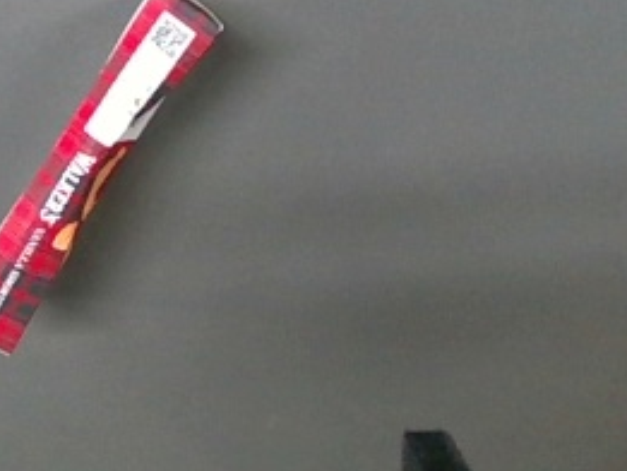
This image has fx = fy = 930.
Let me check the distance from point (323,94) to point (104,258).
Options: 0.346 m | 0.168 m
0.168 m
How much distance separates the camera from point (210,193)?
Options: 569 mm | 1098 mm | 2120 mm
569 mm
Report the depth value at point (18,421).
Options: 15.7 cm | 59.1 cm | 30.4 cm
59.1 cm
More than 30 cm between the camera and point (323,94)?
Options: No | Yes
Yes
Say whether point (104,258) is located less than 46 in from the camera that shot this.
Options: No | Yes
Yes
